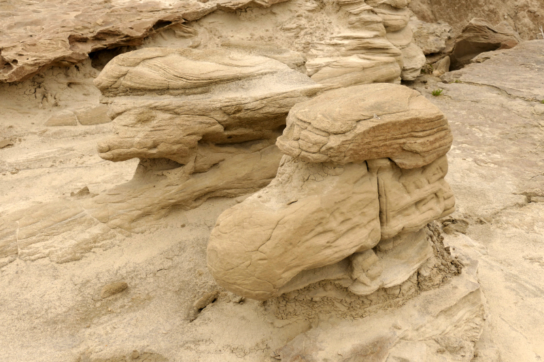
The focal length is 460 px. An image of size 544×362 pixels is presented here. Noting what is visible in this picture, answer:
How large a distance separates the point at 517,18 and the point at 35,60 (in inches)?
428

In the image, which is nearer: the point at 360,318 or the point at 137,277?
the point at 360,318

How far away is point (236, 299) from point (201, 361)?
63 cm

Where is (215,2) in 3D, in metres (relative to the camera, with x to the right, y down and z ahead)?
(-0.87, -2.76, 7.12)

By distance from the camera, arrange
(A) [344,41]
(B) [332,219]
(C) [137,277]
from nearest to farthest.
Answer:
(B) [332,219], (C) [137,277], (A) [344,41]

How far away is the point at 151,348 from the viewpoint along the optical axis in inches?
137

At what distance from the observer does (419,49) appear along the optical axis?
799 centimetres

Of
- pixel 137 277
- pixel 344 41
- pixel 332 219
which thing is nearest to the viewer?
pixel 332 219

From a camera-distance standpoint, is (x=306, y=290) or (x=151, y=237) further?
(x=151, y=237)

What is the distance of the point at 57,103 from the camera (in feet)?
22.6

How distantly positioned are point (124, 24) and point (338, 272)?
5336 millimetres

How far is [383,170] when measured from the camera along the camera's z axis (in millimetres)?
3275

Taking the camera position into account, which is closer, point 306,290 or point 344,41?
point 306,290

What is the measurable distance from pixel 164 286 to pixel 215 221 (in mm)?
902

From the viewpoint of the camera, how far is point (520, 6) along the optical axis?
11312 millimetres

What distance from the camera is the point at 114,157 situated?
4309 millimetres

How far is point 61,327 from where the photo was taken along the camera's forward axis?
3.71m

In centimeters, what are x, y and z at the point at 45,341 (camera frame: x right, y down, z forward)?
(-176, 125, 358)

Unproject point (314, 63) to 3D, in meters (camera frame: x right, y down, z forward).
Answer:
(0.61, -1.68, 6.60)

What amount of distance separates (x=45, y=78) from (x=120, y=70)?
3.30 m

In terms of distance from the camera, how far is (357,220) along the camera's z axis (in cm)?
318

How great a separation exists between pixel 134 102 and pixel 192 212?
1.27m

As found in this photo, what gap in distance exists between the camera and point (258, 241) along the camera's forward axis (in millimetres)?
2963
